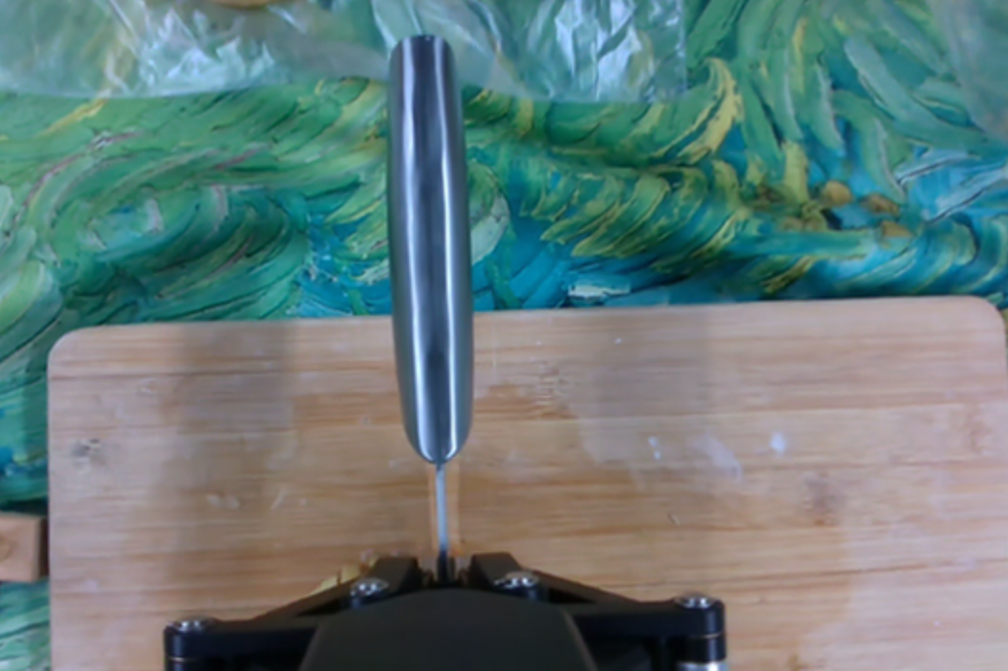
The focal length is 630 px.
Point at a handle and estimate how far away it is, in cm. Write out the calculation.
Location: (429, 186)
Edge pixels: (422, 36), (436, 463)
Apparent size = sqrt((436 - 422)^2 + (463 - 36)^2) = 427 px
True size: about 11.0 cm
Distance = focal length * true size / apparent size = 630 * 11.0 / 427 = 16.2 cm
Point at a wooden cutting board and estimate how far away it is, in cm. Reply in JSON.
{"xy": [743, 452], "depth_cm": 24.3}
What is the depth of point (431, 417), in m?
0.168
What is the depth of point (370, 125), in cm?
23.6
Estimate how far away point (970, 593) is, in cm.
25.1
